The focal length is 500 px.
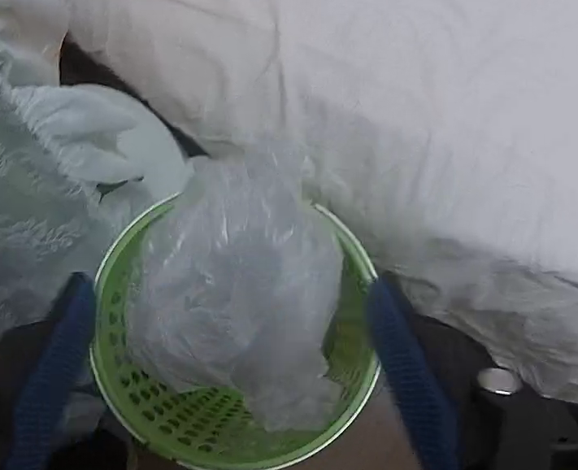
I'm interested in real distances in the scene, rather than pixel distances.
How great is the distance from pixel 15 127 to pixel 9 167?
0.044 m

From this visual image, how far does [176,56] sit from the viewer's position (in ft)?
1.717

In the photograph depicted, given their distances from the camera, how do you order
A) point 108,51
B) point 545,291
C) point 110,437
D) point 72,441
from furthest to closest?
1. point 110,437
2. point 72,441
3. point 108,51
4. point 545,291

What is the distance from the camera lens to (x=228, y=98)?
20.26 inches

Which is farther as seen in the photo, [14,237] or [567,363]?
[567,363]

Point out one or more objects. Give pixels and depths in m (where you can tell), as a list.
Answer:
- basket [200,433]: 0.470 m
- clear plastic bag [241,271]

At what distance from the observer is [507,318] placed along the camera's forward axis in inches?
20.31

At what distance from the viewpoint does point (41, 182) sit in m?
0.376

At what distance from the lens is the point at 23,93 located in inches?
11.89

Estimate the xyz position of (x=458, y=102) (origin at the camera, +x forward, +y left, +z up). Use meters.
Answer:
(0.478, -0.175, 0.128)

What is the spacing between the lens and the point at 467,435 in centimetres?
7.7

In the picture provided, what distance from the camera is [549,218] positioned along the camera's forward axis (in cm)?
45.0

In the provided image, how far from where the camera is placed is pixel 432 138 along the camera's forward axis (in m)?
0.473

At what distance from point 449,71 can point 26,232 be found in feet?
1.467

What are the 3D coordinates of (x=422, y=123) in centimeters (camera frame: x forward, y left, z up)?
(47.6, -13.4, 10.7)

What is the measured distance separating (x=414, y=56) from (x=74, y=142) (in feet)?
1.139

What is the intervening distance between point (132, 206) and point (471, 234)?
0.331 metres

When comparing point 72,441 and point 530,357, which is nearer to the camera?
point 530,357
